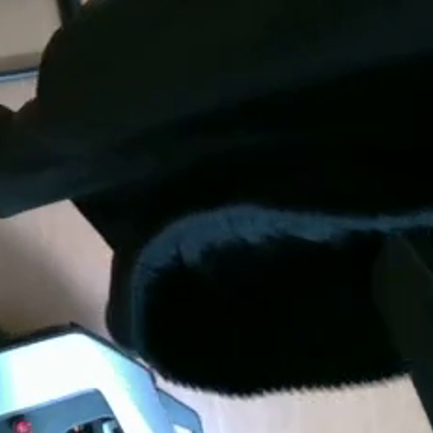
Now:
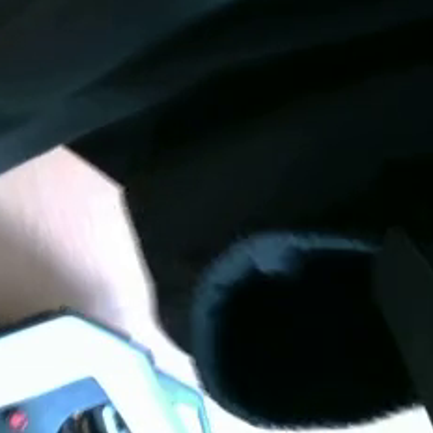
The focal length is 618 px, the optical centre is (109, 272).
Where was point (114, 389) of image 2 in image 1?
[117, 403]
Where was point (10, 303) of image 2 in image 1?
[21, 316]
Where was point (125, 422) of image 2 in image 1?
out of view
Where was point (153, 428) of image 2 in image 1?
out of view
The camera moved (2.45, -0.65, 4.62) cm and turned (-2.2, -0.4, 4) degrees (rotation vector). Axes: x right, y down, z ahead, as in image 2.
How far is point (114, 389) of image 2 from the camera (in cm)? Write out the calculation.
Match in image 1: (117, 403)
Lens distortion: small
Without the rotation = (117, 403) rotated by (2.2, 0.4, -4) degrees = (129, 377)
Disparity in x = 129 - 114 = 15 px
Pixels from centre = 129 - 109 = 20 px
Depth = (focal length * move right - pixels from centre * move ahead) / disparity = (618 * 2.45 - 20 * 4.62) / 15 = (1514.1 - 92.4) / 15 = 1421.7 / 15 = 94.8 cm
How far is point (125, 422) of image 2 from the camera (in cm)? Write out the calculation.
Match in image 1: out of view, so can't triangulate
Depth by eye ~ 95.8 cm
